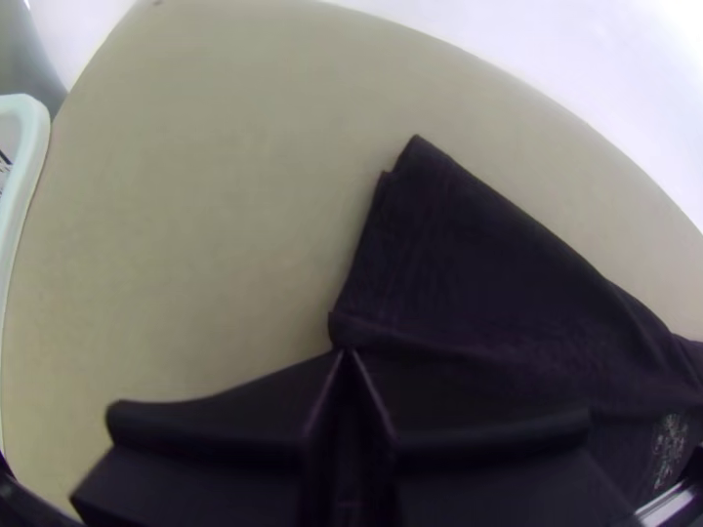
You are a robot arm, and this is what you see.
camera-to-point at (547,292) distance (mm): 186
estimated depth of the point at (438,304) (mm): 169
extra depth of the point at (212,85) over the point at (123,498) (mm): 136
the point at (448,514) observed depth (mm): 31
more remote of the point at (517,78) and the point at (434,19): point at (434,19)
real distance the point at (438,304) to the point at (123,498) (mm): 160
